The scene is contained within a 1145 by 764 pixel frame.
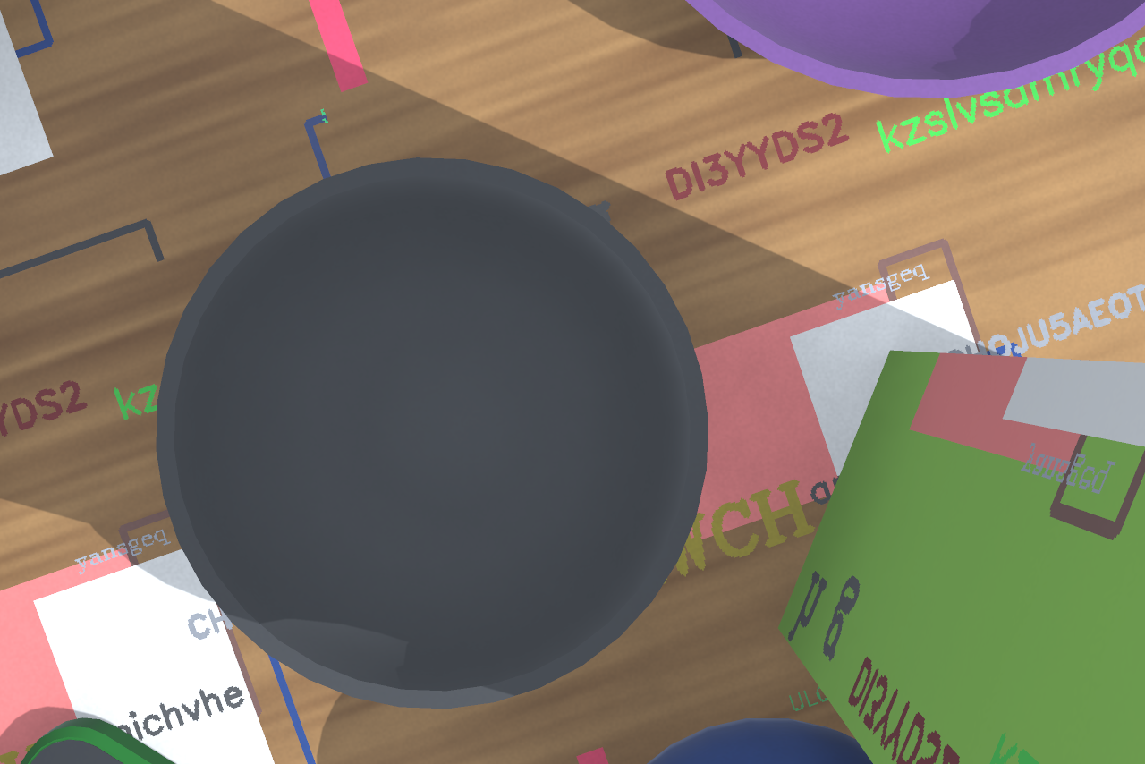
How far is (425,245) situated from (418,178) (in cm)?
2.1

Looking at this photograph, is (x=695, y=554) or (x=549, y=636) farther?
(x=695, y=554)

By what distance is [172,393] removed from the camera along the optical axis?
0.197 m

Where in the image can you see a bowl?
(432, 433)

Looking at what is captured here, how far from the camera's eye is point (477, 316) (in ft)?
0.734

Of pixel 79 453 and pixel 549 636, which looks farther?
pixel 79 453

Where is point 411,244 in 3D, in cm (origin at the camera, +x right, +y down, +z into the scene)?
(-2.9, -2.5, 21.6)

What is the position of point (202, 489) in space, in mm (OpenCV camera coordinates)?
(-63, 18, 204)

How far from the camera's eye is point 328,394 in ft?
0.735

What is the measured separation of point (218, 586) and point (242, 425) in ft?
0.100

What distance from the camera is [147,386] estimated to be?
0.228 meters

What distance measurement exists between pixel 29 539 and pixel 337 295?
0.077 m

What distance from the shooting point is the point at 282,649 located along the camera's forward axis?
7.82 inches

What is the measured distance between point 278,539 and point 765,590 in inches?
3.60

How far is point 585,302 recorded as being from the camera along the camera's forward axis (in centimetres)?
21.6

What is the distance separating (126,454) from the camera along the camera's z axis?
22.9 cm

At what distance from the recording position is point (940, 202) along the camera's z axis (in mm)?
227
